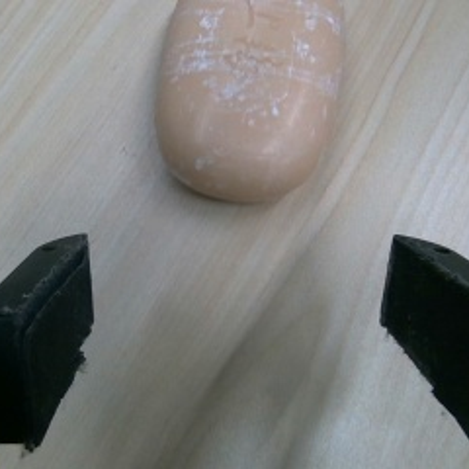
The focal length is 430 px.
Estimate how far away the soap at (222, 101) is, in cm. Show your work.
True span ~ 5.4 cm
Edge pixels: (157, 101), (337, 101)
Span in pixels = 337 - 157 = 180 px
Depth = focal length * true span / span in pixels = 430 * 5.4 / 180 = 12.9 cm
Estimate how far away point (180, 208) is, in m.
0.143
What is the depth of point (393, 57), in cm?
15.5
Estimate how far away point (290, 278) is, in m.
0.138
